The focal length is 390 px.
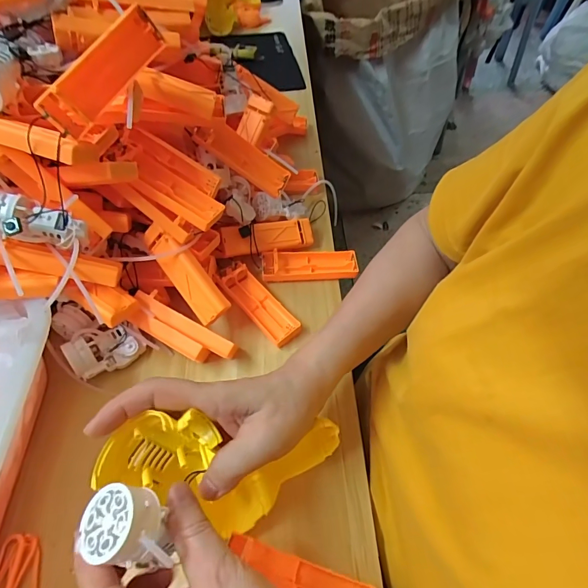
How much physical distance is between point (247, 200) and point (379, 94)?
86.0 centimetres

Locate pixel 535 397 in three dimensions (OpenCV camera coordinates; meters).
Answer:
(0.117, 0.050, 0.190)

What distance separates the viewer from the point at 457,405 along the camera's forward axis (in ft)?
0.739

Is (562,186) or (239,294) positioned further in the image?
(239,294)

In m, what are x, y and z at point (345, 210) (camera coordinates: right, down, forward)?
(0.192, -0.314, 1.474)

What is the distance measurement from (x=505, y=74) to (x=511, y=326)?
2.436 meters

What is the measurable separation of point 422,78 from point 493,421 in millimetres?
1250

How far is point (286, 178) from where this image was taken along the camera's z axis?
0.449 metres

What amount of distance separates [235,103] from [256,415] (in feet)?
1.251

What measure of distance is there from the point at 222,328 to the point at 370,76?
97.0cm

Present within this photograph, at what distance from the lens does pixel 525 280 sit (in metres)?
0.211

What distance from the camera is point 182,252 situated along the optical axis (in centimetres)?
37.0

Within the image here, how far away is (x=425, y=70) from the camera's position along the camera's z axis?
117.3 centimetres

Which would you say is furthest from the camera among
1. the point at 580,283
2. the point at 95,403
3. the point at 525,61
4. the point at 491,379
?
the point at 525,61

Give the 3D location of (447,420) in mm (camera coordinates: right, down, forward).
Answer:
(90, 74, 231)

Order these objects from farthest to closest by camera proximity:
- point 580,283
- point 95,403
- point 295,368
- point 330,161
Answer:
point 330,161 → point 95,403 → point 295,368 → point 580,283

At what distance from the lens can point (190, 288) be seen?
1.214ft

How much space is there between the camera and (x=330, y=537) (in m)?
0.306

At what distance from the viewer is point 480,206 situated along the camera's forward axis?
27.7 centimetres

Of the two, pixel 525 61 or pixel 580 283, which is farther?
pixel 525 61

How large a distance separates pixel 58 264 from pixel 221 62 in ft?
0.991

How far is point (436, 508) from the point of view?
0.792 feet

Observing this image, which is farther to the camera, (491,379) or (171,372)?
(171,372)
